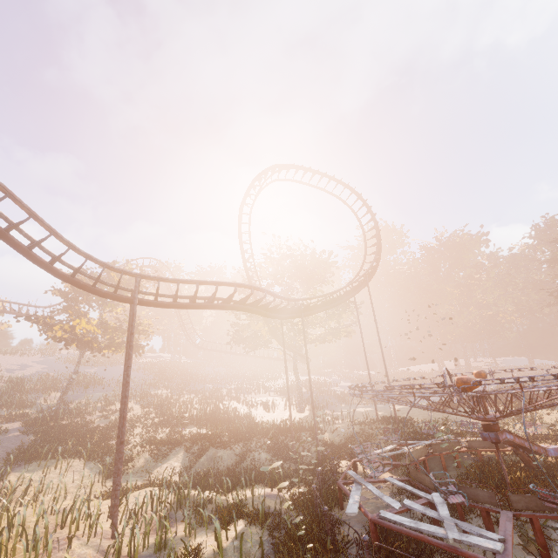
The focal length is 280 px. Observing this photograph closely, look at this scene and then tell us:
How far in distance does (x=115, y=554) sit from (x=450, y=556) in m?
9.77

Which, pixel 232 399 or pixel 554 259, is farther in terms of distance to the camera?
pixel 554 259

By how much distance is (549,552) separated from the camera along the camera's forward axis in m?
7.41

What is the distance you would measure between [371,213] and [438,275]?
52.4 m

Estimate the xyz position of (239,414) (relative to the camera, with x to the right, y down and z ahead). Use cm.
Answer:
(-398, 1361, 2802)

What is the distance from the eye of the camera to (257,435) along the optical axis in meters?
19.0

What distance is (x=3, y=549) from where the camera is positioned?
891 cm

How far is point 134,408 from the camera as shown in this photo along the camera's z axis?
3028cm

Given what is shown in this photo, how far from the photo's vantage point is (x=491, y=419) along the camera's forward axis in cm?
1016

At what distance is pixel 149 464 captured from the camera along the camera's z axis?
56.9 ft

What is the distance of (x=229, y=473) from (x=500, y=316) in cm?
8159

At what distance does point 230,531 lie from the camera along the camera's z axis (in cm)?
973

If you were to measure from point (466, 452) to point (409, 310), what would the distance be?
194 ft

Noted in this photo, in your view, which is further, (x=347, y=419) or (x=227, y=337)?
(x=227, y=337)

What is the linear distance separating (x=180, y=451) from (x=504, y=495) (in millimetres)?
17706

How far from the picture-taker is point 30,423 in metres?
23.0

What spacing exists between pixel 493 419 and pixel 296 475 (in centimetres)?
938

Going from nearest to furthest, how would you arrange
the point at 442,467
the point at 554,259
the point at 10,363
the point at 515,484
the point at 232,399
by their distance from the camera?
1. the point at 515,484
2. the point at 442,467
3. the point at 232,399
4. the point at 10,363
5. the point at 554,259

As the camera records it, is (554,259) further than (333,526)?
Yes

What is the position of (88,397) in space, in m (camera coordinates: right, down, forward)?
(-20.56, 12.75, 30.11)

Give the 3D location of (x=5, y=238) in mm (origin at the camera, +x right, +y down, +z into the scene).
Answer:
(-10118, -1501, 10328)

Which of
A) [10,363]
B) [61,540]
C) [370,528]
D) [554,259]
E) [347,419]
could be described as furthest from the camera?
[554,259]

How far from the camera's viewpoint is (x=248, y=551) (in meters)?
8.59
